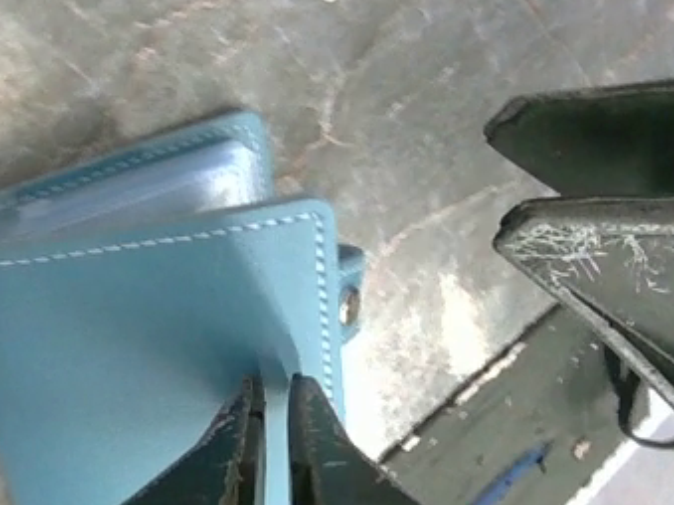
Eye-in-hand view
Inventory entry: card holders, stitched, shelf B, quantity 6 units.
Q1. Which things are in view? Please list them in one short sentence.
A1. In view are a blue-green stitched wallet-like item, dark gripper fingers, a dark scuffed object, a small blue object and a mottled grey surface.

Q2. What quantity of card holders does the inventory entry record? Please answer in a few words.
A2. 6 units

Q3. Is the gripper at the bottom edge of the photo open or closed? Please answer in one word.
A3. Closed

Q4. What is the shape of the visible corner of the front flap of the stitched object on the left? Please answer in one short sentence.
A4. The corner is rounded.

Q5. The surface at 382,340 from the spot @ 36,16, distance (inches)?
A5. 5.6 inches

